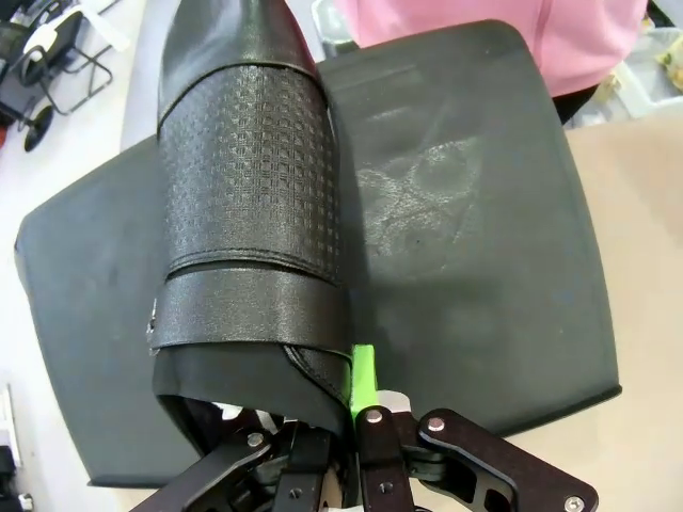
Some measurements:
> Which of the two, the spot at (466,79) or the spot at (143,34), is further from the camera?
spot at (143,34)
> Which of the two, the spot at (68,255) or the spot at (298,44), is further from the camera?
spot at (68,255)
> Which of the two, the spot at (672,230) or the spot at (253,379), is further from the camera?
spot at (672,230)
